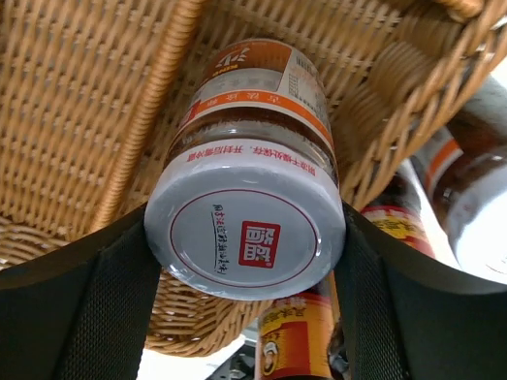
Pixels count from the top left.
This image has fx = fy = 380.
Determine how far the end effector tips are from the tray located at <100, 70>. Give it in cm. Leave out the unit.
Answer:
11.2
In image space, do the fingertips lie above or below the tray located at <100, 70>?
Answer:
below
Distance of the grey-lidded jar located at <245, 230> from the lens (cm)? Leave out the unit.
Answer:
11.1
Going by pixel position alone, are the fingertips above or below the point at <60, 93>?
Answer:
below
